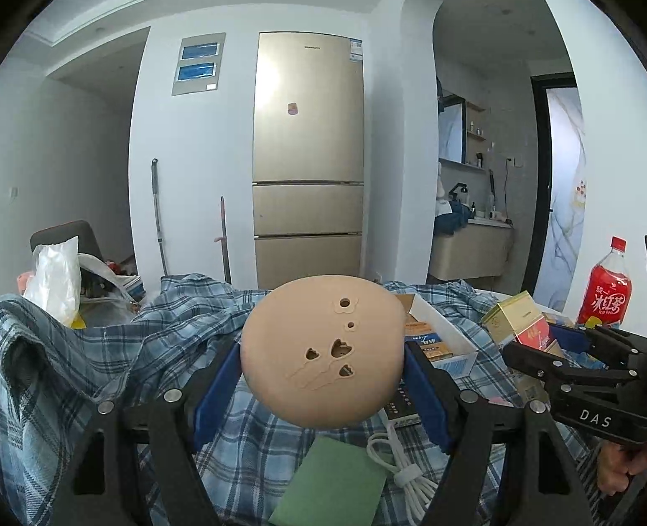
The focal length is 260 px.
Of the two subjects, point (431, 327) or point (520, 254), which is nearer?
point (431, 327)

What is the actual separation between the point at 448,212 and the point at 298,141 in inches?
37.83

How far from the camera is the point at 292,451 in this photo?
0.18 meters

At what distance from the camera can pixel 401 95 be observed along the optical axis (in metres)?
1.19

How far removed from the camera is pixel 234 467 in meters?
0.15

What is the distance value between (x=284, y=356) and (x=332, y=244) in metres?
1.15

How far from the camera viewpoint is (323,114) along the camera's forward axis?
1048 mm

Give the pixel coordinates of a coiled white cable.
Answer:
(405, 474)

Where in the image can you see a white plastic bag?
[56,278]

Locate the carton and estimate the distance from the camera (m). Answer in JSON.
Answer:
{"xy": [518, 328], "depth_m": 0.143}

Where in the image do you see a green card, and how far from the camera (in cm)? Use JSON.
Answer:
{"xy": [334, 483], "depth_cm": 14.3}

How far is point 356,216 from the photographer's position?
1226mm

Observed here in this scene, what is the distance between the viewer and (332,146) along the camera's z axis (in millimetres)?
1104

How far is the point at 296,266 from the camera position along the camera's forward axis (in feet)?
4.05

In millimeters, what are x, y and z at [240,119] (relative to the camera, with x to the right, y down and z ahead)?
(-520, -921, 1395)

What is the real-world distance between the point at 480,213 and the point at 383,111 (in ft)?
3.89

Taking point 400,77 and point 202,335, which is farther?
point 400,77

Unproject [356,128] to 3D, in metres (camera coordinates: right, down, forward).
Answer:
(0.156, -0.639, 1.099)

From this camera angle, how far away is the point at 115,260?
2571 millimetres

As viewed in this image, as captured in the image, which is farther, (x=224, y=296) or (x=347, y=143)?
(x=347, y=143)

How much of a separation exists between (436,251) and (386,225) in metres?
0.37
